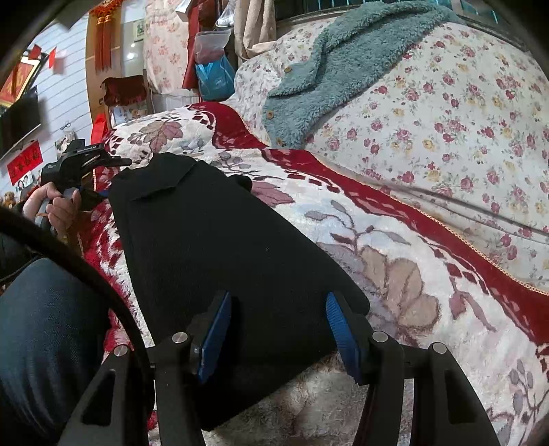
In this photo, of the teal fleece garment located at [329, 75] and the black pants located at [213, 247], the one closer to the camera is the black pants.
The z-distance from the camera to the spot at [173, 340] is 2.9 inches.
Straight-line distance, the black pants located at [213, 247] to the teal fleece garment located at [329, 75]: 21.5 inches.
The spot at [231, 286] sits 5.1 inches from the camera.
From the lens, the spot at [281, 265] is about 5.5 inches away.
